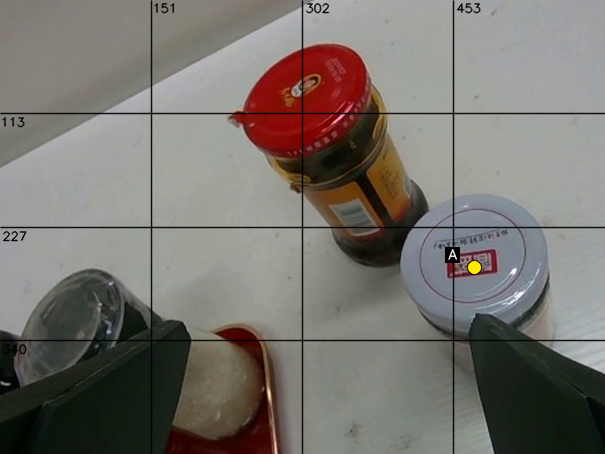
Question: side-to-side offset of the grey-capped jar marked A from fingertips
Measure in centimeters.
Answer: Right by 6.0 cm.

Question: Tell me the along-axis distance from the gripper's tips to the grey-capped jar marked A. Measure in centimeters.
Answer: 5.0 cm.

